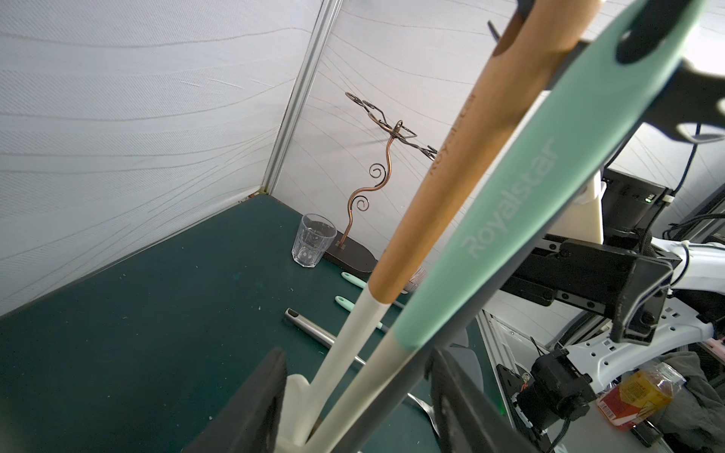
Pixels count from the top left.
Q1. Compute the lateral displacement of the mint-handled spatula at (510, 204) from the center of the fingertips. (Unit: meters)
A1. 0.040 m to the right.

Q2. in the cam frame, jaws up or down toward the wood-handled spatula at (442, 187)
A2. Up.

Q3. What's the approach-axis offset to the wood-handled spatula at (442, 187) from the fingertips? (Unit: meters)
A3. 0.012 m.

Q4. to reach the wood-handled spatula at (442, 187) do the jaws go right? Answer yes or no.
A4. Yes.

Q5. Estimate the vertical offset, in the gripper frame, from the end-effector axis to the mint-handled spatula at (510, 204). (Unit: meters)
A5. 0.061 m up.

